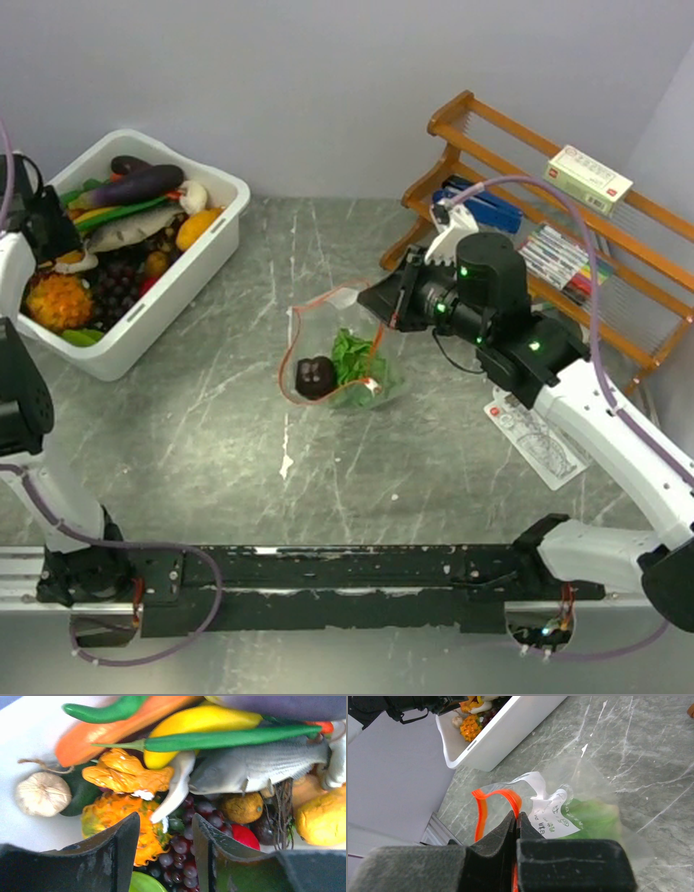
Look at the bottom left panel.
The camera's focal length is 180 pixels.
**In a straight line, how far is the grey fish at (261, 765) from the fingertips? [m]**
approx. 0.119 meters

**left shift needed to align gripper with the garlic bulb at (42, 794)? Write 1 for yes and 0 for no.**
1

**Along the gripper's pointing direction, how far is the fingertip plane from the garlic bulb at (42, 794)? [m]**
approx. 0.034 meters

